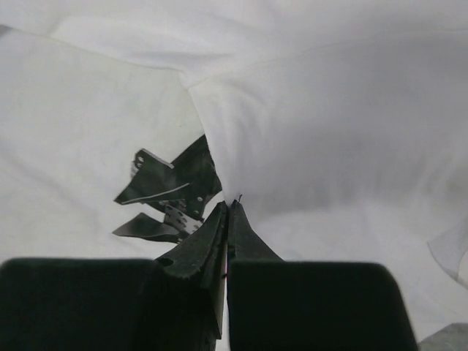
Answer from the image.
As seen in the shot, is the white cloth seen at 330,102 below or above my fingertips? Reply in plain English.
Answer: The white cloth seen at 330,102 appears above the fingertips in the shot.
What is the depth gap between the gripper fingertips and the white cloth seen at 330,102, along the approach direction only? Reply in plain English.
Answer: In the gripper's forward direction, the gap from the tips to the white cloth seen at 330,102 measures 0.053 m.
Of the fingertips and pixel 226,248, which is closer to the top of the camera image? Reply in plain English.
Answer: The fingertips are closer to the top edge than pixel 226,248.
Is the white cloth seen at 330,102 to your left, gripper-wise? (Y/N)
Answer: N
